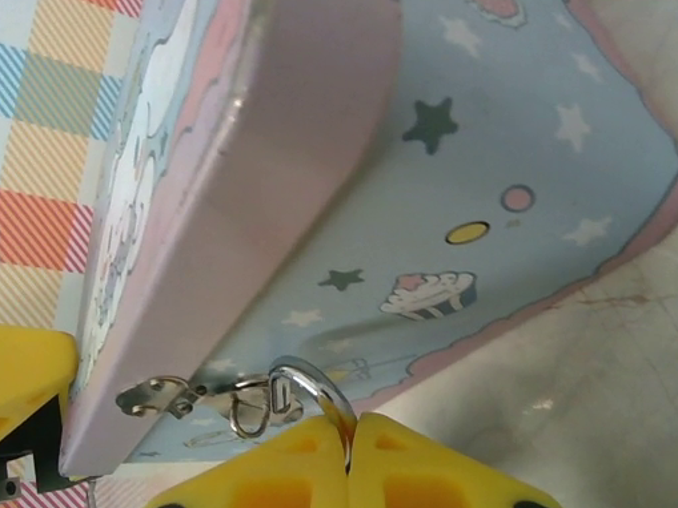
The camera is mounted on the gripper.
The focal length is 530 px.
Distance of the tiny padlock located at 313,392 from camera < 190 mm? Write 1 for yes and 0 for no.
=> 1
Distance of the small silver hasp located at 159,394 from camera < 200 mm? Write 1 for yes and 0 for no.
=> 1
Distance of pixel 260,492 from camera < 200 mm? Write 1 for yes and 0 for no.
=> 1
